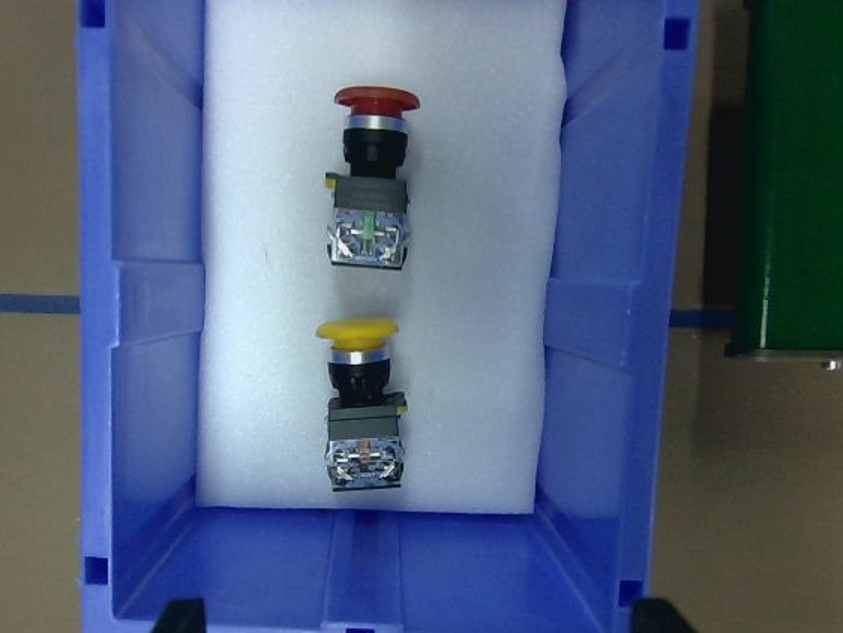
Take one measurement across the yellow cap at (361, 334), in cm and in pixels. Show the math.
True size ≈ 3.5 cm
Opposite edges: (317, 334), (393, 334)
Size in pixels = 393 - 317 = 76 px
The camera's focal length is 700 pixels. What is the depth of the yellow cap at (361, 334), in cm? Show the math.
Distance from the camera = focal length × true size / size in pixels = 700 × 3.5 / 76 = 32.2 cm
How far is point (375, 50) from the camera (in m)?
0.330
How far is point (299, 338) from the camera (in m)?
0.346
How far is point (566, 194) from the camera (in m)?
0.324
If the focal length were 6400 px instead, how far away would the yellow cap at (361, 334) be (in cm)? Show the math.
Distance from the camera = focal length × true size / size in pixels = 6400 × 3.5 / 76 = 294.7 cm
